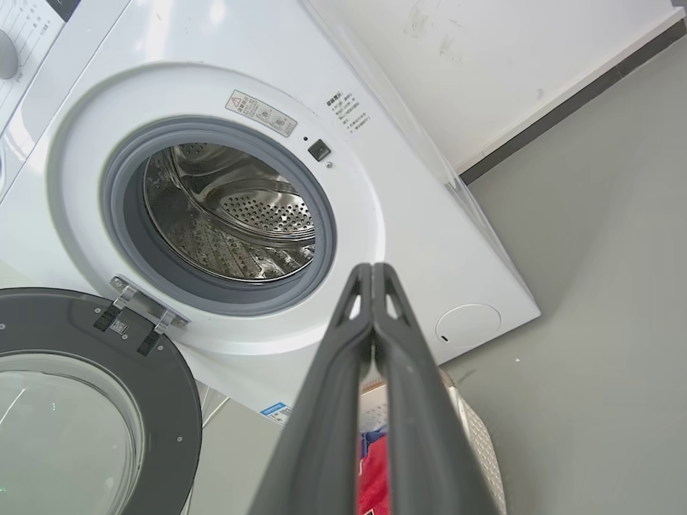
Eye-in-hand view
Going by depth from the camera, is the washing machine door @ (19, 322) the nearer one relative to the spot at pixel (438, 60)?
A. Yes
B. No
Answer: A
Going by depth from the camera, is the spot at pixel (21, 252) the nearer one relative to the spot at pixel (261, 146)?
A. No
B. Yes
Answer: A
Going by depth from the camera, is the spot at pixel (469, 145) the nearer one relative to the spot at pixel (79, 53)?
A. No
B. Yes
Answer: A
Going by depth from the camera, is the spot at pixel (573, 48) the nearer one relative to the spot at pixel (118, 189)?
A. No
B. Yes
Answer: A
